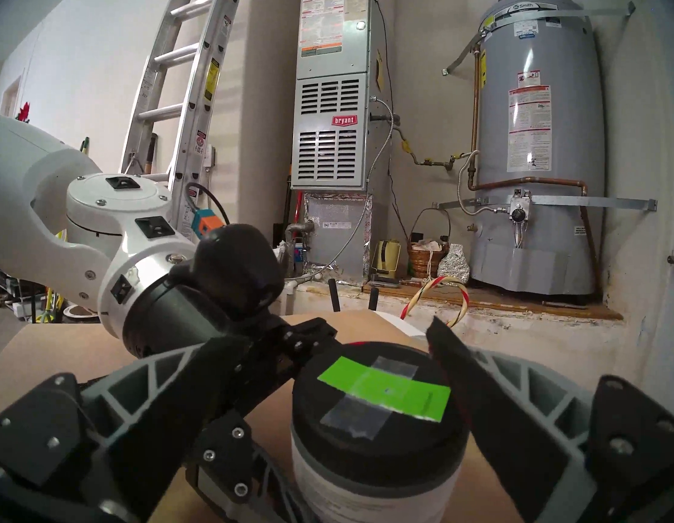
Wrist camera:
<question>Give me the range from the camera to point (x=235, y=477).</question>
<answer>About 10.9 centimetres</answer>
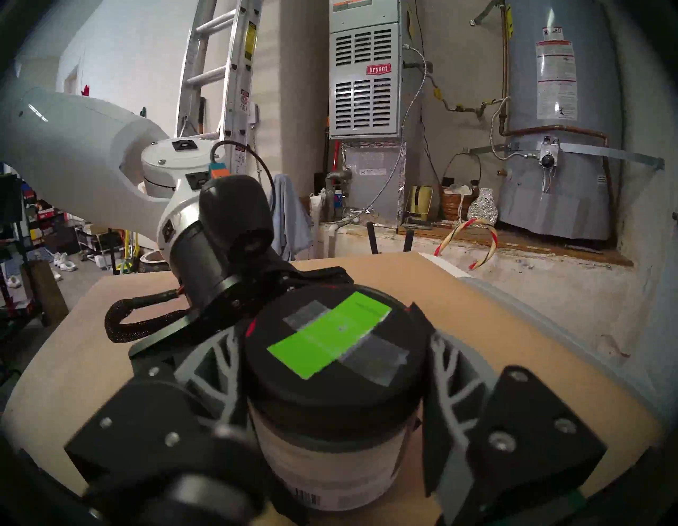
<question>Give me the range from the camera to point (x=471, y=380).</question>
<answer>About 7.5 centimetres</answer>
